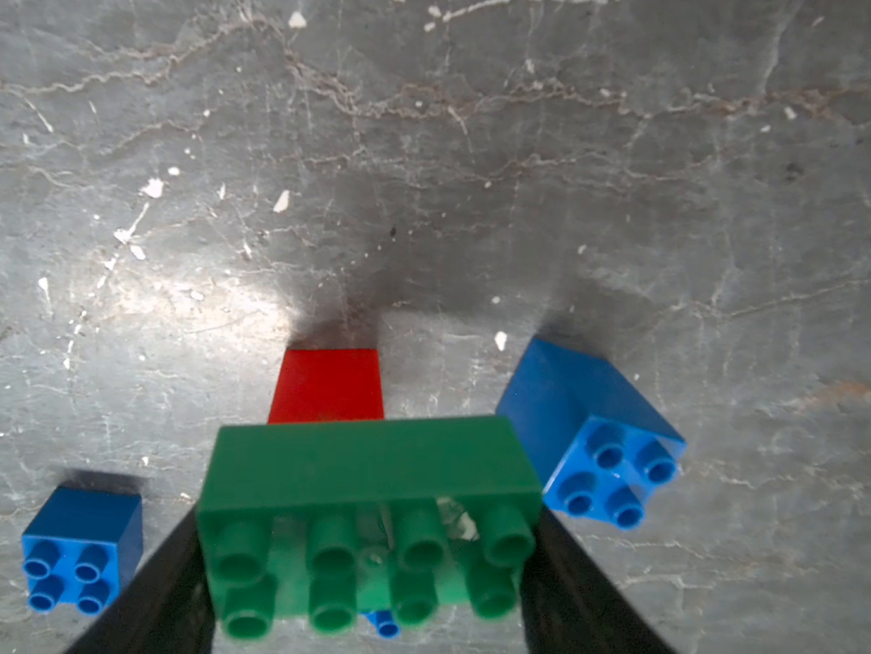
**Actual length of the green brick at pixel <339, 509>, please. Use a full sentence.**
The object referred to as the green brick at pixel <339, 509> is roughly 5.9 centimetres long.

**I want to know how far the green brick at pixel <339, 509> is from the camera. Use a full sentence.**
The range from the camera to the green brick at pixel <339, 509> is 7.2 centimetres.

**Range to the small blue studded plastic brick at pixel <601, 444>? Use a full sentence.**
In camera coordinates, the small blue studded plastic brick at pixel <601, 444> has a depth of 11.3 centimetres.

